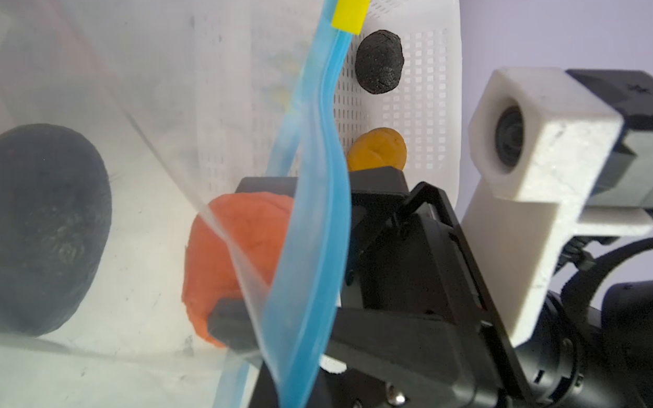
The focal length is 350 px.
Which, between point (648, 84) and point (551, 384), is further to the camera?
point (551, 384)

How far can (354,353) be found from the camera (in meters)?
0.118

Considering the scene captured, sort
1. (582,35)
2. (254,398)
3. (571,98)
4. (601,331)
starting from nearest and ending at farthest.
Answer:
(254,398) → (571,98) → (601,331) → (582,35)

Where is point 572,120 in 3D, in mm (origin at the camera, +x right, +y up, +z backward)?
(60, 20, -91)

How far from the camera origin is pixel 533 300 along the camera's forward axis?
130mm

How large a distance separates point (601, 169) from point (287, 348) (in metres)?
0.092

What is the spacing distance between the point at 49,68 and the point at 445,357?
0.805 feet

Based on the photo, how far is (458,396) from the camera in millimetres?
115

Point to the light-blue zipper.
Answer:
(315, 232)

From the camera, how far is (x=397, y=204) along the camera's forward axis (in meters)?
0.173

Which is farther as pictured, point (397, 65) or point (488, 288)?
point (397, 65)

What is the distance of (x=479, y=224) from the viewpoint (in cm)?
15.7

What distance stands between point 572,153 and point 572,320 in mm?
112

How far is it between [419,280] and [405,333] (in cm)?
3.5

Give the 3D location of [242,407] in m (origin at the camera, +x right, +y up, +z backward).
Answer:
(-0.069, -0.149, -0.293)

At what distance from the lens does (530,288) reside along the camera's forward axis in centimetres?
12.7

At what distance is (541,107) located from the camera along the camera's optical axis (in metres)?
0.094

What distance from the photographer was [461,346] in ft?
0.409
